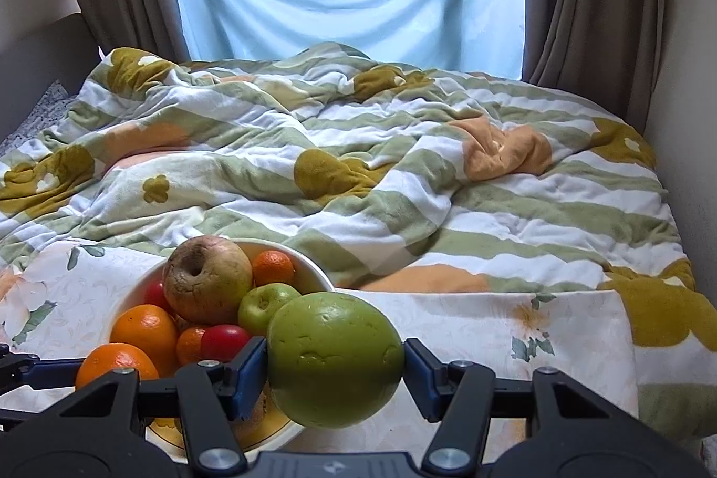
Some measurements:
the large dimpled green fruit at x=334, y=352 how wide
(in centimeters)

4 cm

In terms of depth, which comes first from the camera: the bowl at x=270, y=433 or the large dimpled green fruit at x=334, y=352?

the large dimpled green fruit

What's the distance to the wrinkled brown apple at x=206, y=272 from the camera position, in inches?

11 in

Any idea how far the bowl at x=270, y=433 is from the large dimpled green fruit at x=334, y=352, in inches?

6 in

